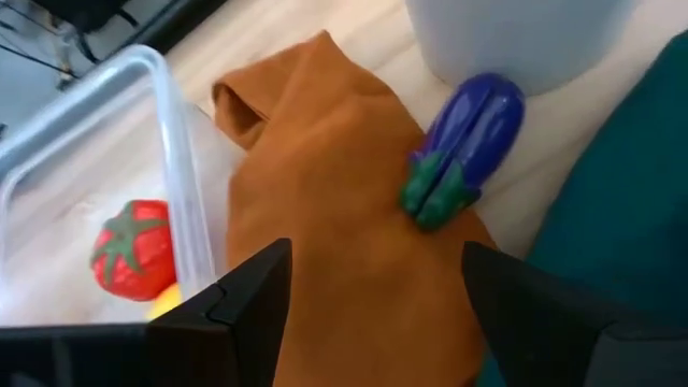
The along-axis distance from the fingertips to the white pot near <505, 31> works out to 4.2cm.
For the arm to point straight at the white pot near <505, 31>, its up/down shift in the gripper's own frame is 6.8cm up.
The arm brings its fingertips to the orange cloth near <334, 215> by translating the gripper 1.3cm to the left, 0.3cm up and 2.5cm forward.
Compared with the jaws, the white pot near <505, 31> is off to the right.
